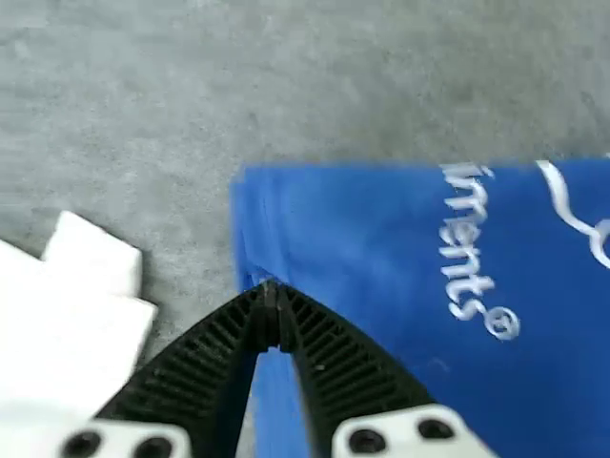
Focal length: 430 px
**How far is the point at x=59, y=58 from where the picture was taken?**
7.3 in

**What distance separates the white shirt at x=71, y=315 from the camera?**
7.1 in

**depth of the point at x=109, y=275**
7.2 in

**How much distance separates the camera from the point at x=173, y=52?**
7.2 in

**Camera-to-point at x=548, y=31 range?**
6.8 in

